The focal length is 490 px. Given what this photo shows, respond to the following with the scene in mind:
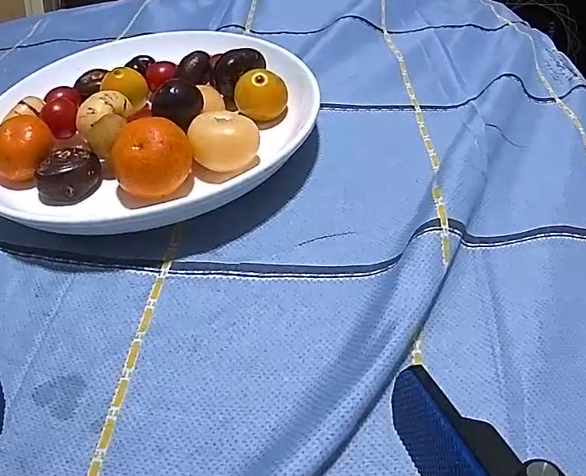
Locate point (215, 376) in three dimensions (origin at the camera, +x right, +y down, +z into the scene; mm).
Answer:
(-33, 62, 209)

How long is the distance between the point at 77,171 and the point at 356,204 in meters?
0.169

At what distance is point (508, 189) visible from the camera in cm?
29.0

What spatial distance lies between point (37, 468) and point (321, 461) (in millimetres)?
120

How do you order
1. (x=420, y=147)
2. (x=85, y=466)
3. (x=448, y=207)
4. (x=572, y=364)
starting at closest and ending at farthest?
(x=85, y=466) → (x=572, y=364) → (x=448, y=207) → (x=420, y=147)

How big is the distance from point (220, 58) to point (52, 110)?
127 mm

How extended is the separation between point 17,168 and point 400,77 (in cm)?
31.6

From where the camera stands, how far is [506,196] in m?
0.286

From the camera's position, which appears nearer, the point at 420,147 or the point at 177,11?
the point at 420,147

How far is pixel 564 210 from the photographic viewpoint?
10.88 inches

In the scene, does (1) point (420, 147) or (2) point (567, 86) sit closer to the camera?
(1) point (420, 147)

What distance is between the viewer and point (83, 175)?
27.3 centimetres

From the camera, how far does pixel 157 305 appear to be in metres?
0.236

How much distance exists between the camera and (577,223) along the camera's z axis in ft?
0.882

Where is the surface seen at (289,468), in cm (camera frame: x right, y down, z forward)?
(0.2, 8.9, 17.5)

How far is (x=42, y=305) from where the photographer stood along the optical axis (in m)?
0.232

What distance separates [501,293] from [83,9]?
626 millimetres

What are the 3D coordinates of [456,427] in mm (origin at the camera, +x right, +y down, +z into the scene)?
(34, 37, 89)

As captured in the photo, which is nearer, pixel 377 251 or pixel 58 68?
pixel 377 251

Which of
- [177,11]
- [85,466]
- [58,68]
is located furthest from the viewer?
[177,11]

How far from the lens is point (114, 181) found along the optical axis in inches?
11.51

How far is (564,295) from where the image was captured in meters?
0.235

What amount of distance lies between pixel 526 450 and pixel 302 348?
11.5cm
